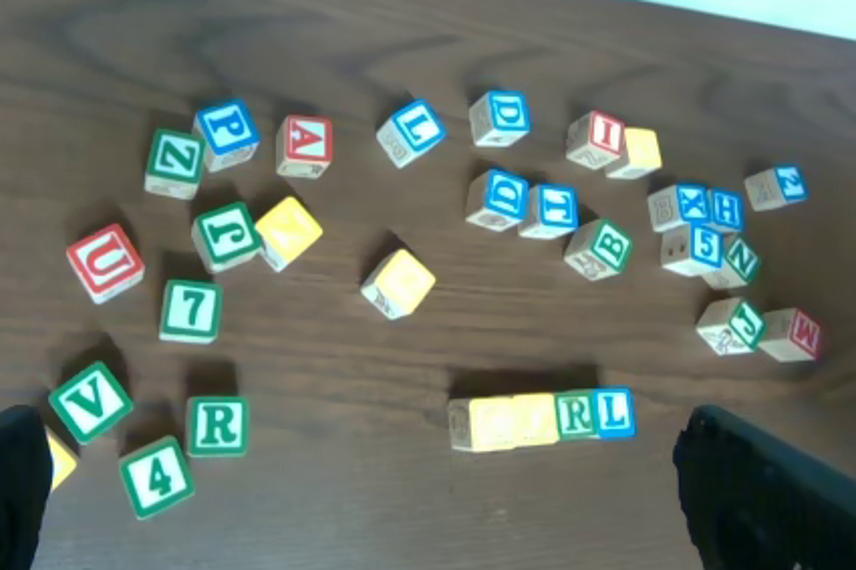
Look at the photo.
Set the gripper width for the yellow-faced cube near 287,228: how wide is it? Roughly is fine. about 4cm
